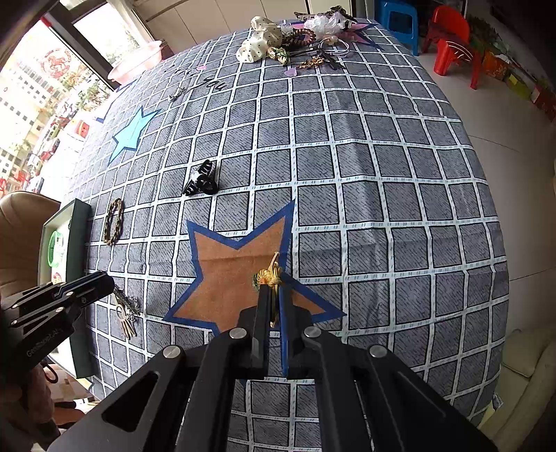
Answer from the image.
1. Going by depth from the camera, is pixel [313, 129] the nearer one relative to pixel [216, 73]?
yes
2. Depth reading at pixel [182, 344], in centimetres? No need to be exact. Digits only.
17
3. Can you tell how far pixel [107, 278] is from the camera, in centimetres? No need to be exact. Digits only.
15
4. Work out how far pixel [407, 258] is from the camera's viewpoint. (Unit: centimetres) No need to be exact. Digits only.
15
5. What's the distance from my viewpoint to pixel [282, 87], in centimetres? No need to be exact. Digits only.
23
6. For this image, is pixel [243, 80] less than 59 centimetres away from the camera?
yes
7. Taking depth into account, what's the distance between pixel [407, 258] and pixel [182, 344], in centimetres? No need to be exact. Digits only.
22
